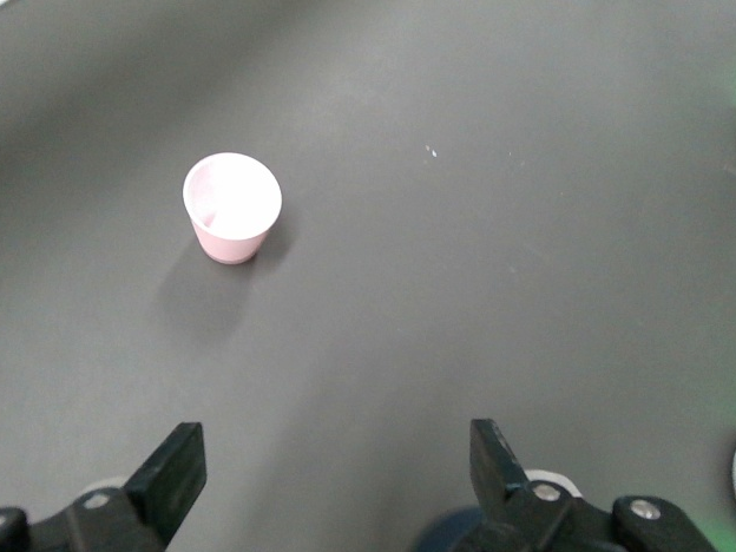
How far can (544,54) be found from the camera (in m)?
0.69

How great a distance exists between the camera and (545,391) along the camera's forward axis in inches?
18.97

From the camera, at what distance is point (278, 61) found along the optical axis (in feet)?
1.75

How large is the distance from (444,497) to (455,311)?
0.18 metres

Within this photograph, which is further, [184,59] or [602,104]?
[602,104]

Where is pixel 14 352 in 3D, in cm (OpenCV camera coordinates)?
(-27.6, 5.9, 35.3)

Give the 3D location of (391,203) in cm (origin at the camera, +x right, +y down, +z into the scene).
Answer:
(2.6, -8.1, 51.1)

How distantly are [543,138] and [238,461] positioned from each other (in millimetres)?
549

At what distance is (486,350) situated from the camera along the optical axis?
47.9 cm

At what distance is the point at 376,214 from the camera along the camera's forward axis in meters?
0.50

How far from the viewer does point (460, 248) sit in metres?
0.52

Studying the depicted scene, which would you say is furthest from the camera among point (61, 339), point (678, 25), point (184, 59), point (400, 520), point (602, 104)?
point (678, 25)

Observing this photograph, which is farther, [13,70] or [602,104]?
[602,104]

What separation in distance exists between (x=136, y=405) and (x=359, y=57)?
46.9cm

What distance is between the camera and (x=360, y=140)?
530mm

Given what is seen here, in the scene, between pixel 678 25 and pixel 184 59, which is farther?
pixel 678 25

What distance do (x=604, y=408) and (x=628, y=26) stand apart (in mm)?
686

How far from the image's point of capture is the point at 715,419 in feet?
1.76

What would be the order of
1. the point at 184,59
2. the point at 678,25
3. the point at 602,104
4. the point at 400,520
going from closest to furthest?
the point at 400,520, the point at 184,59, the point at 602,104, the point at 678,25

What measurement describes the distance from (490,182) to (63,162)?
0.46 m

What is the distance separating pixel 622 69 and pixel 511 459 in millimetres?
825

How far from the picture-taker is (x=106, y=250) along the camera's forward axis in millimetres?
401

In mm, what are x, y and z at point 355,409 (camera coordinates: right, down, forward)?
(-11, 122, 416)
